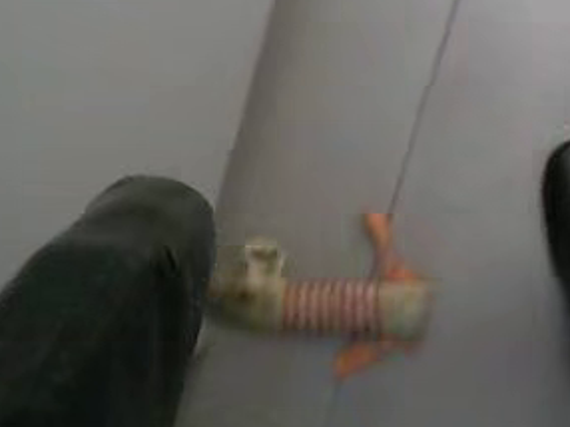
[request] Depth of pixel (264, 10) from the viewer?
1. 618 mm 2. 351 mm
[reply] 1.
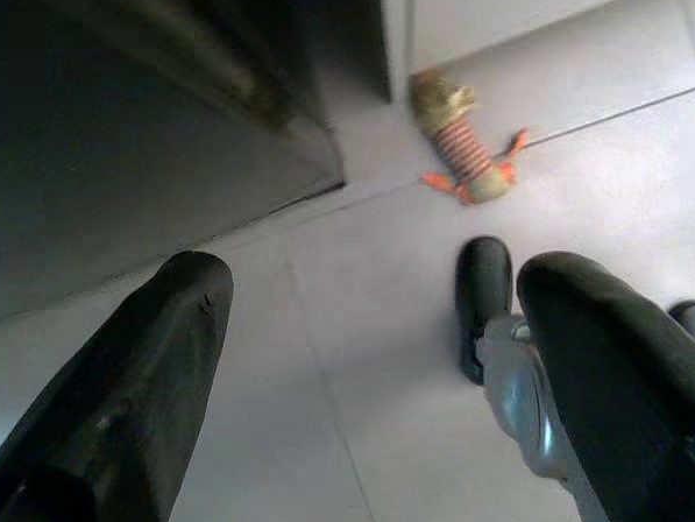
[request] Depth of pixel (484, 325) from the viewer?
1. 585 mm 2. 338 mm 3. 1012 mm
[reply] 1.
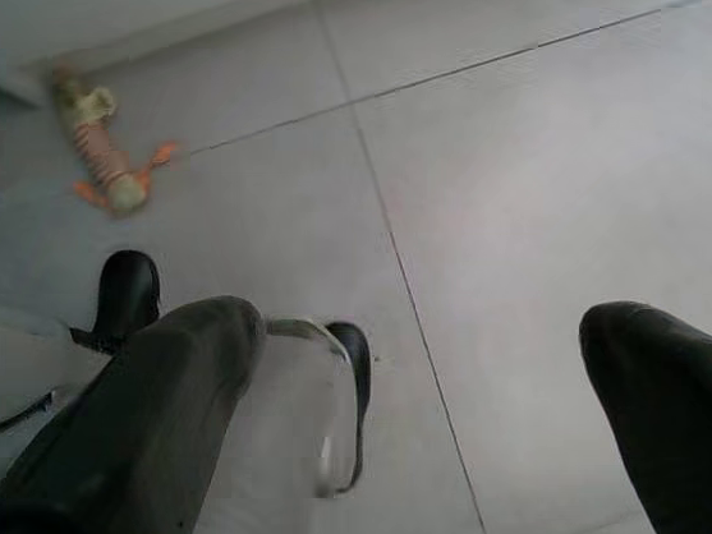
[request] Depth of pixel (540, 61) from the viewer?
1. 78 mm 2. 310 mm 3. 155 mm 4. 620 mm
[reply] 4.
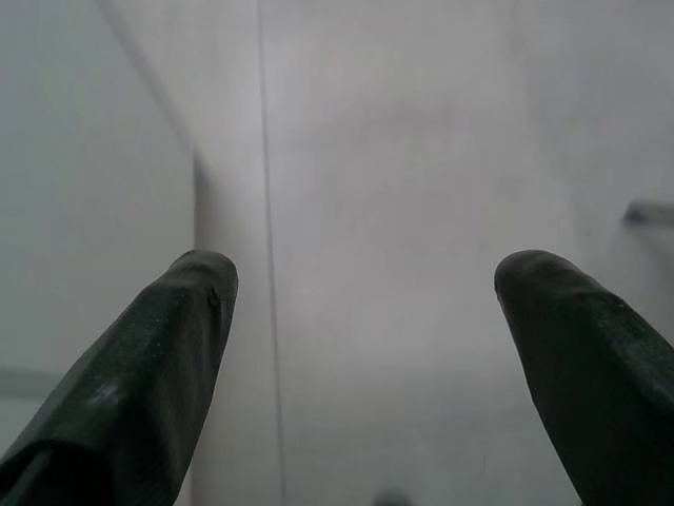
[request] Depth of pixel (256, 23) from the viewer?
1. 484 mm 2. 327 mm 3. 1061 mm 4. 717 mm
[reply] 3.
